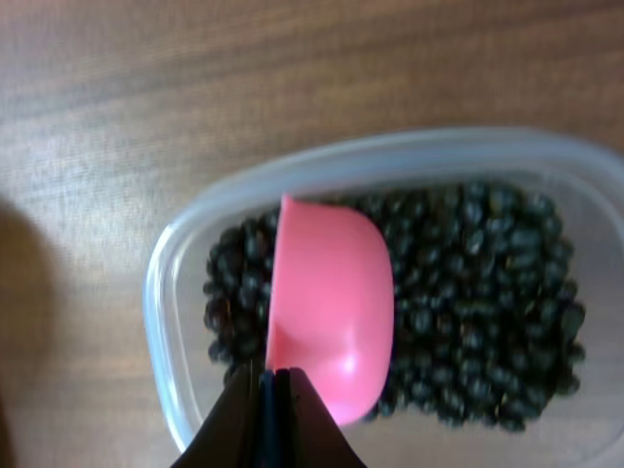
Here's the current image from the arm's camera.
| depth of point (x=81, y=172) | 218 mm. |
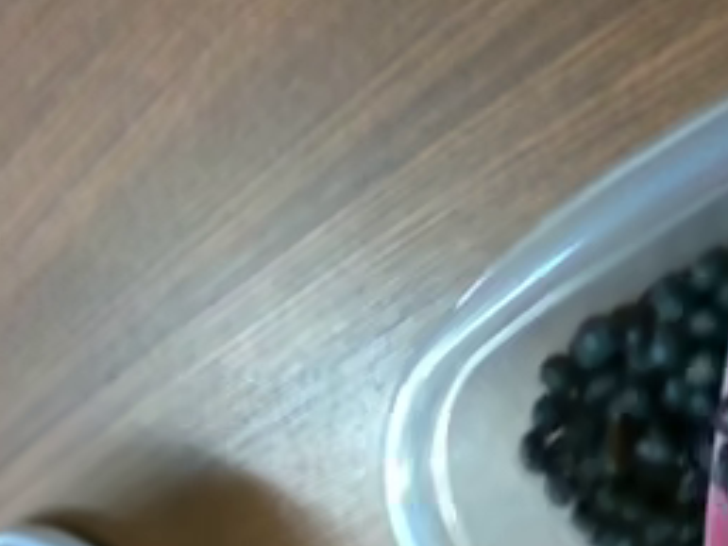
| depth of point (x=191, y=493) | 334 mm. |
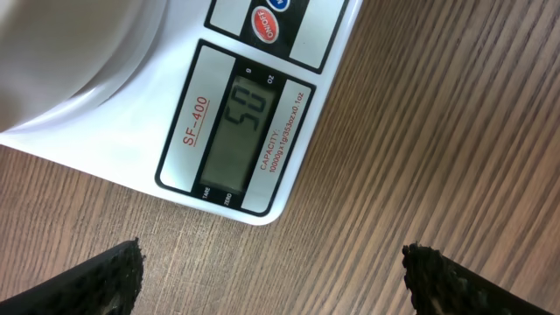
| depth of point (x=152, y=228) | 154 mm. |
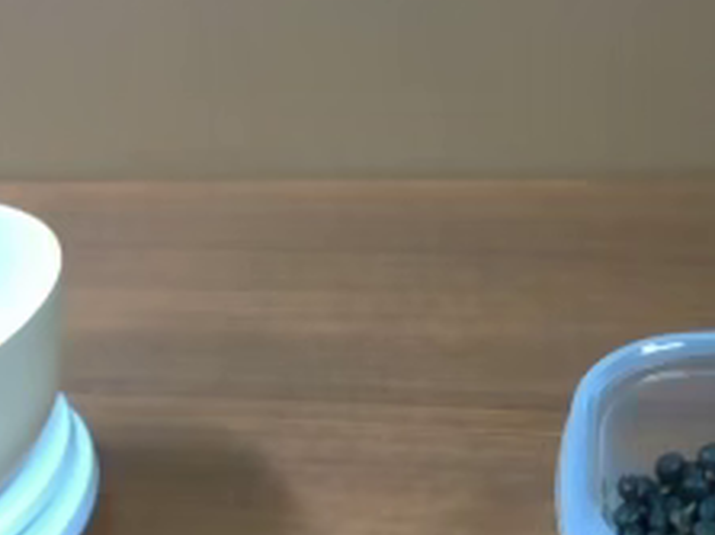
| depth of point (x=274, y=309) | 520 mm. |
